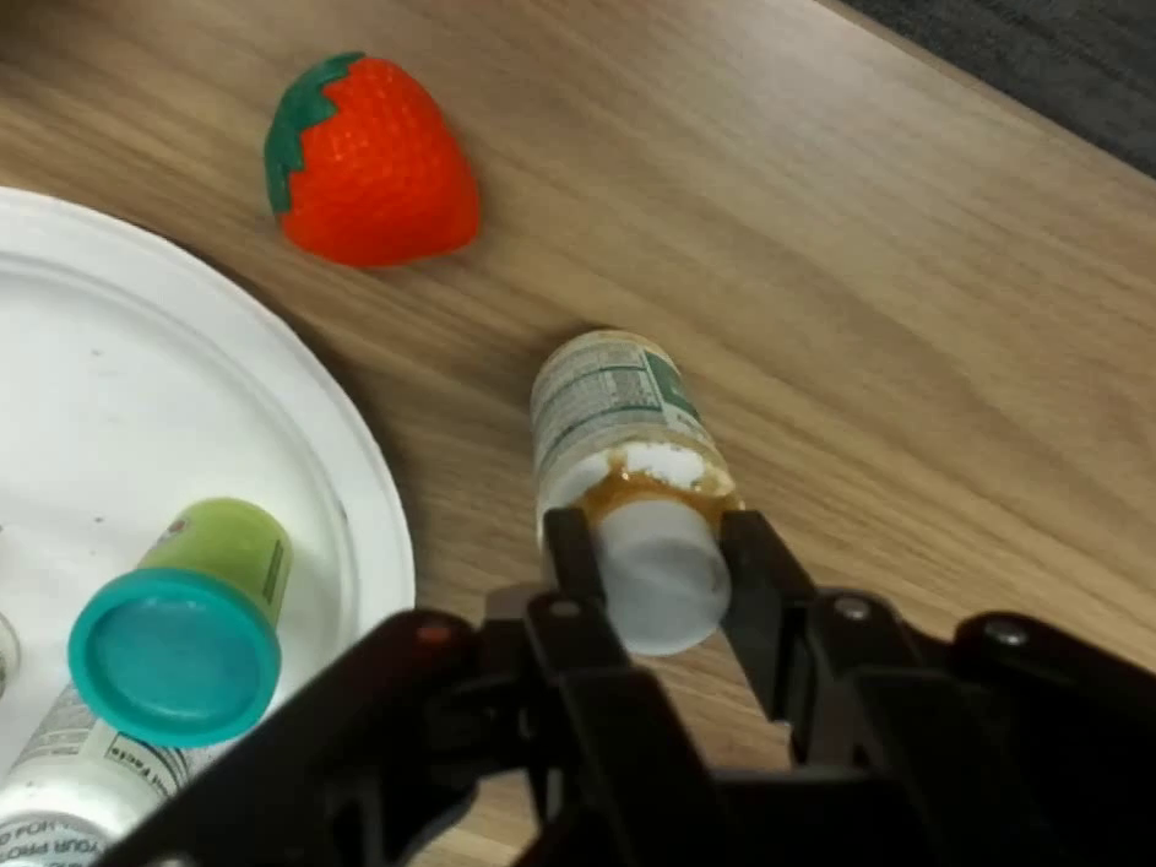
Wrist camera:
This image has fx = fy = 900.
### For the strawberry at x=378, y=166 and the tray at x=72, y=320, whose distance to the camera is larger?
the tray

